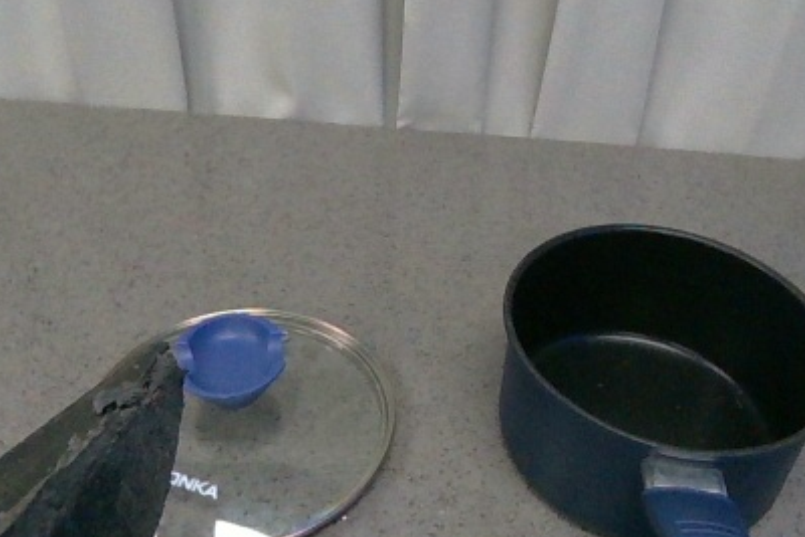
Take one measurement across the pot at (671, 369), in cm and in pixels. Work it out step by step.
True span: about 13.2 cm
Opposite edges: (502, 429), (783, 479)
Apparent span = sqrt((783 - 502)^2 + (479 - 429)^2) = 285 px
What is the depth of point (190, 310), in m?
0.51
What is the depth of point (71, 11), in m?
0.69
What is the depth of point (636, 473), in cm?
34.1
